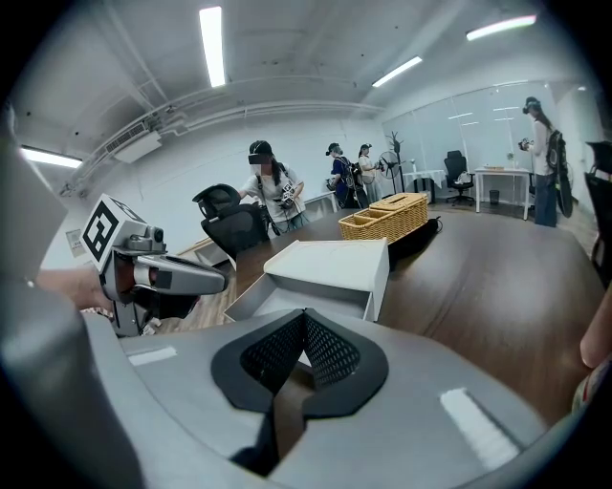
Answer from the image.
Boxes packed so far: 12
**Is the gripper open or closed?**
It looks partly open.

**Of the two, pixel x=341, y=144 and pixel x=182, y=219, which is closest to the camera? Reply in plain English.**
Pixel x=182, y=219.

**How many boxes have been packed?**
12 boxes have been packed so far.

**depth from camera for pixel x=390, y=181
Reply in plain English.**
I'd say 3.63 meters.

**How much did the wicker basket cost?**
Can't tell from the photo.

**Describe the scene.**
A fisheye view shows a brown table with an open white box and a wicker basket on it, with black gripper jaws in the foreground. Another handheld device with a marker cube is on the left. Behind the table, several people wearing headgear stand in a bright white room with office chairs and desks.

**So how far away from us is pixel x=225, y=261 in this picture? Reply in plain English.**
About 2.82 meters.

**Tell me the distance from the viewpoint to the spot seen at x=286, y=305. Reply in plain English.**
The spot seen at x=286, y=305 sits about 0.29 meters away.

